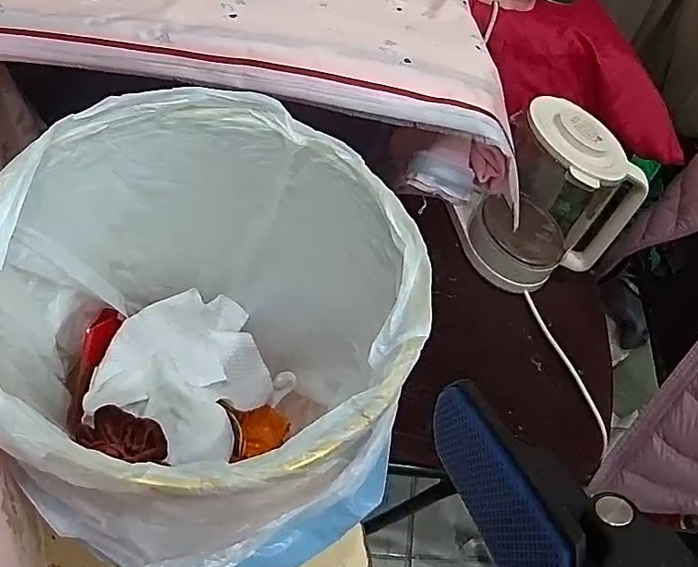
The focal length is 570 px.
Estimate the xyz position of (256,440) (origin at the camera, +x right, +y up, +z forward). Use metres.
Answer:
(-0.070, -0.126, 0.443)

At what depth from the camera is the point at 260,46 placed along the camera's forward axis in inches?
14.90

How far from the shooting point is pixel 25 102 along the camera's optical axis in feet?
1.585

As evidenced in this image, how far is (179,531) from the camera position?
0.223 m

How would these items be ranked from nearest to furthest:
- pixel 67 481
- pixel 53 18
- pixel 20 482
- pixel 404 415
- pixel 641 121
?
pixel 67 481 → pixel 20 482 → pixel 53 18 → pixel 404 415 → pixel 641 121

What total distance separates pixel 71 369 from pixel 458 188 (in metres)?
0.324

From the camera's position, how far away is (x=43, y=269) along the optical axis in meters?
0.322

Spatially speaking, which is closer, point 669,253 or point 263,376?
point 263,376

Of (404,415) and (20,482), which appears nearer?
(20,482)

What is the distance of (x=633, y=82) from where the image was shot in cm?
69.3

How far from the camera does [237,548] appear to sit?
239mm

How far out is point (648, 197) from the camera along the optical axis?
2.531 feet

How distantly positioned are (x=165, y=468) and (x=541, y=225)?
1.872 feet

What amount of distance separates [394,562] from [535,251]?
0.575m

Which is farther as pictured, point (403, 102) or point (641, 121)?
point (641, 121)

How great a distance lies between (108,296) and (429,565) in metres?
0.787

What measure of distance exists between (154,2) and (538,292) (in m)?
0.565

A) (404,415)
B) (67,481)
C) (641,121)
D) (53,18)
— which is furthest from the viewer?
(641,121)

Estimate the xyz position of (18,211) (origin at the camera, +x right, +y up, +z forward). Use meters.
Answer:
(-0.172, 0.037, 0.263)

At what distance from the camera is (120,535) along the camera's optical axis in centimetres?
22.6

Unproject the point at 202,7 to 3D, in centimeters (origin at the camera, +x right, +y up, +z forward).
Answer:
(-10.8, 21.7, 40.3)

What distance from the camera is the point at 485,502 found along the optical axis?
9.6cm

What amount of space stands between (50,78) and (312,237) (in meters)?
0.325
